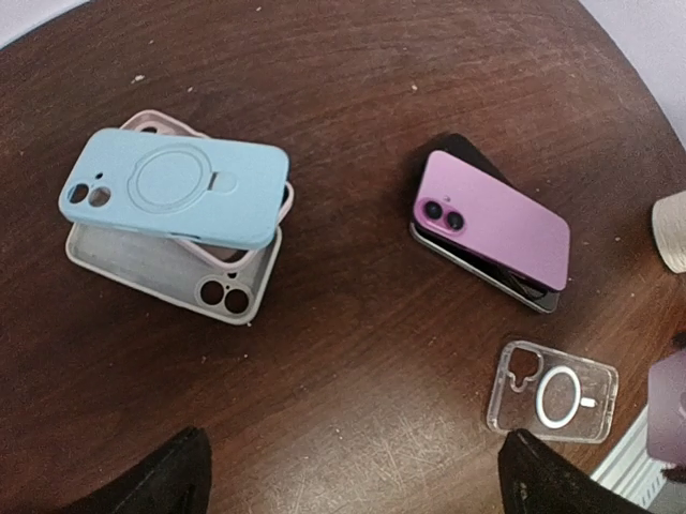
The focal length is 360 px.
**How far are the point at x=392, y=283 and the point at x=437, y=467 from each other?
A) 14.3 cm B) 7.3 cm**
A

**Measure how far the point at x=188, y=45 and the point at x=196, y=65 are from each other.
A) 1.6 cm B) 3.2 cm**
B

**What distance is the point at x=437, y=467 from the camera at?
A) 49.9 cm B) 105.7 cm C) 23.6 cm**
C

